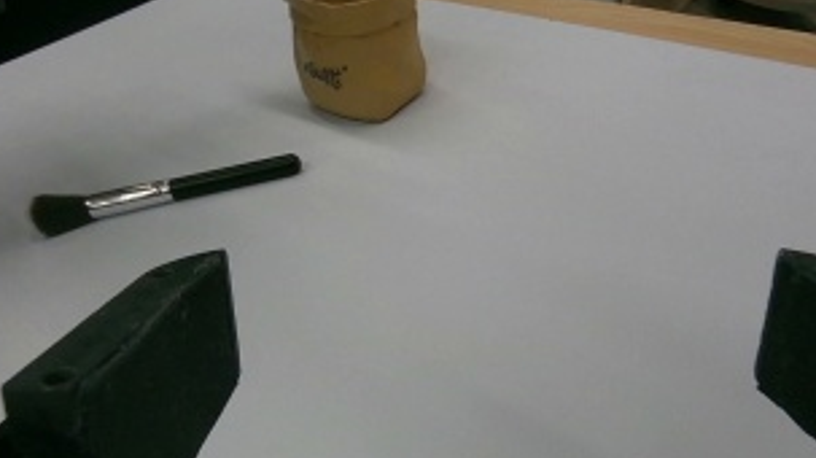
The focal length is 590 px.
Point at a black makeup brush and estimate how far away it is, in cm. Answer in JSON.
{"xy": [60, 214], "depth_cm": 31.8}
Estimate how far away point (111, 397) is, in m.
0.061
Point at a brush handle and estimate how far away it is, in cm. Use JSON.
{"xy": [192, 187], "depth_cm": 33.0}
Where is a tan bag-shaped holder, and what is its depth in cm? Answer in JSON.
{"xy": [359, 57], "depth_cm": 34.3}
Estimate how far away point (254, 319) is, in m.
0.260
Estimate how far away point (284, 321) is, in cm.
25.6
